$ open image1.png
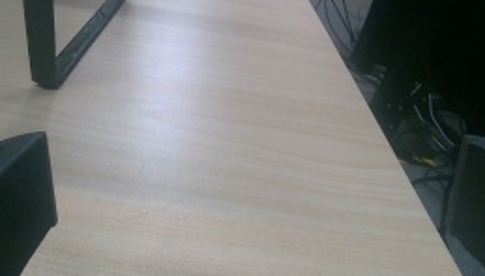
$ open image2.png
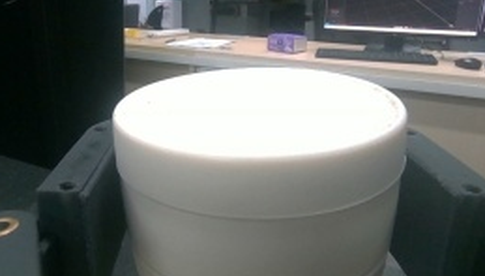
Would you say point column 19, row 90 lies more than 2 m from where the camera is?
No
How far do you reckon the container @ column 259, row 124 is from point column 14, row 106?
1.62 m
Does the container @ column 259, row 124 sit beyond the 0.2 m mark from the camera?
No
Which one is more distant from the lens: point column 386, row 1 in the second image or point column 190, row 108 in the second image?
Point column 386, row 1 in the second image
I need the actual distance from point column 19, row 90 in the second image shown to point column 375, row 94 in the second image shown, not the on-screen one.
1.62 m
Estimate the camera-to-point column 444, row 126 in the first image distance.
1.26 m
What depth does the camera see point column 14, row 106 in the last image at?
1.45 m
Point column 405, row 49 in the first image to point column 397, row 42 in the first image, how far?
0.10 m
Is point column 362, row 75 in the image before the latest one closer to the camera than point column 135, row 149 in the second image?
No
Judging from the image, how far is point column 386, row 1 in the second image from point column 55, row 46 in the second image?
1.34 m
